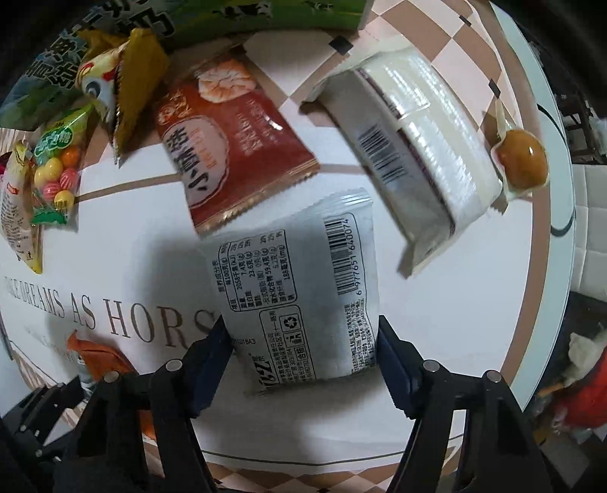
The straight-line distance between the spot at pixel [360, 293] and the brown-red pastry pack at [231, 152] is 8.2 cm.
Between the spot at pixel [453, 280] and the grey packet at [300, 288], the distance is 8.2 cm.
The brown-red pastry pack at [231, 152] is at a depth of 9.4 cm.
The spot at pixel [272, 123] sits 9.2 cm from the camera.
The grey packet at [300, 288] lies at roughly 9.0 cm from the camera.
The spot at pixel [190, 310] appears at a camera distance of 10.8 cm.
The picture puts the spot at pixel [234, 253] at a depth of 8.9 cm.
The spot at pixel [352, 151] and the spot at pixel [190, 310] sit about 11.0 cm from each other.
